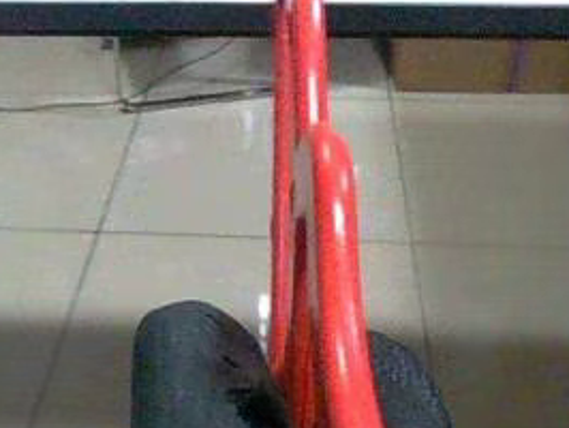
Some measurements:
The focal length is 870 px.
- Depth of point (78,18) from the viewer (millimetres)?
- Around 443 mm
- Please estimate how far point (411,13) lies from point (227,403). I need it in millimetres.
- Around 387 mm
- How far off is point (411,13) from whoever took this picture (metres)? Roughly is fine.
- Around 0.44 m
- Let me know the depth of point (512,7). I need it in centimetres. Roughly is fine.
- Around 44 cm
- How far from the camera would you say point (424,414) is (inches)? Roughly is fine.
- Around 3 in
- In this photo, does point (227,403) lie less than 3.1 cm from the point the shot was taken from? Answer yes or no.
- No
